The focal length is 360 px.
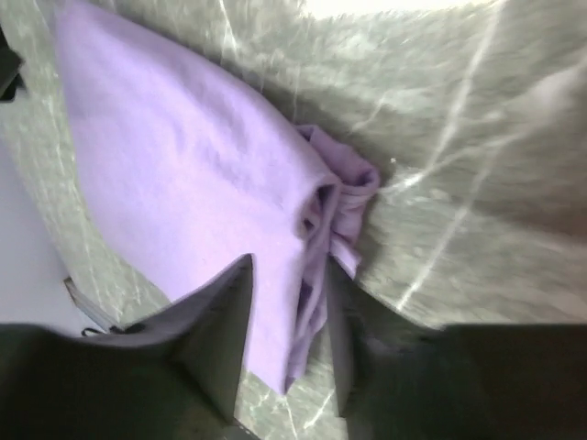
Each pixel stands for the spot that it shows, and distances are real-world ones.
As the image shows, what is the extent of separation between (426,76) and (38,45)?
379 mm

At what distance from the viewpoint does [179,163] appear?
0.711 ft

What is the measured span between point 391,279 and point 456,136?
88 mm

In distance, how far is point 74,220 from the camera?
526 millimetres

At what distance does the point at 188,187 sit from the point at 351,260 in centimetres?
10.9

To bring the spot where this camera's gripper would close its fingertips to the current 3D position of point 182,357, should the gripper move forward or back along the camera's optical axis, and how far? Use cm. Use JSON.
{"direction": "back", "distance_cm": 8.5}

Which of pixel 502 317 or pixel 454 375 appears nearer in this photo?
pixel 454 375

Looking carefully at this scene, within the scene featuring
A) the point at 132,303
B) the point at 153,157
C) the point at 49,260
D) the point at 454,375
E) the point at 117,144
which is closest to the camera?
the point at 454,375

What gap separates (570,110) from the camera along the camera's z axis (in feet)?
0.392

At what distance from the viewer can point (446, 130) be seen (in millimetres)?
147

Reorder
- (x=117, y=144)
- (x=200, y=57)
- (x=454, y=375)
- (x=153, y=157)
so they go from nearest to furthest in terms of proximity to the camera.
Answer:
(x=454, y=375) < (x=200, y=57) < (x=153, y=157) < (x=117, y=144)

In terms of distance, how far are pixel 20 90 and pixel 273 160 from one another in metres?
0.436

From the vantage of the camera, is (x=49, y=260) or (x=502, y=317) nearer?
(x=502, y=317)

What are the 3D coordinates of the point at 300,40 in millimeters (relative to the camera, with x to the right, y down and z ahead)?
(0, -84, 170)

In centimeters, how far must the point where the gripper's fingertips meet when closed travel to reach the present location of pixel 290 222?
2.3

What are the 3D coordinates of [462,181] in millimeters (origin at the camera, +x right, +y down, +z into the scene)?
(69, -15, 153)

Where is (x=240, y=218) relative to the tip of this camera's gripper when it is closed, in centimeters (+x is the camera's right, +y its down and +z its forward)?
(-2.8, -1.8, 5.0)

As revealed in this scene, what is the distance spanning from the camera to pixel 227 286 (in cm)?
10.5

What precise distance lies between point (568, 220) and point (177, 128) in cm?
19.2

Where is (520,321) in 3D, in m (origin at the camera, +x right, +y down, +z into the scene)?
(0.101, 0.047, 0.164)

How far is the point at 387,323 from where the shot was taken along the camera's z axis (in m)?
0.079

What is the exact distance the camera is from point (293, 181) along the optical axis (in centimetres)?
15.6

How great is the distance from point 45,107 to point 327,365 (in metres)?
0.411

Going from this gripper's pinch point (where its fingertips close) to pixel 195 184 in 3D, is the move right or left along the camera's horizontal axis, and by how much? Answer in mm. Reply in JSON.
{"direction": "left", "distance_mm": 57}

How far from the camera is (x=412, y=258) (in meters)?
0.186

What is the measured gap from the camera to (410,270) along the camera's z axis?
0.190 m

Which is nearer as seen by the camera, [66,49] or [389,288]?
[389,288]
